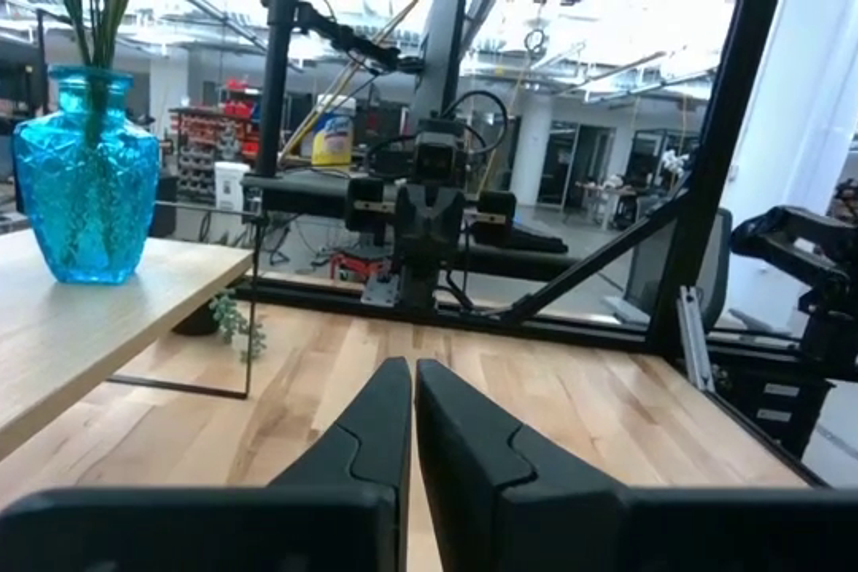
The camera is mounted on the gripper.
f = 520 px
### Roughly how long would you say the blue vase located at <88, 159> is? Answer in a sentence.
Physically, the blue vase located at <88, 159> is about 12.6cm in length.

### What is the distance between the camera and the blue vase located at <88, 159>? Answer in a sentence.
The photo places the blue vase located at <88, 159> at a depth of 30.1cm.

### Between the short green spiky sprig located at <232, 323> and the blue vase located at <88, 159>, what's the distance? Answer in a sentence.
Measured in 3D, the distance from the short green spiky sprig located at <232, 323> to the blue vase located at <88, 159> is 33.7cm.

